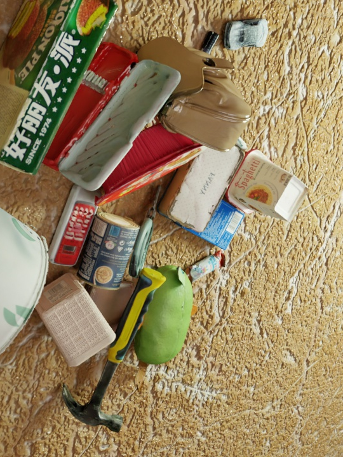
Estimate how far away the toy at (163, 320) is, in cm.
110.8
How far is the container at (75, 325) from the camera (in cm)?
93.6
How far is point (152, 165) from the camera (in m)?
0.853
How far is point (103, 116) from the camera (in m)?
0.776
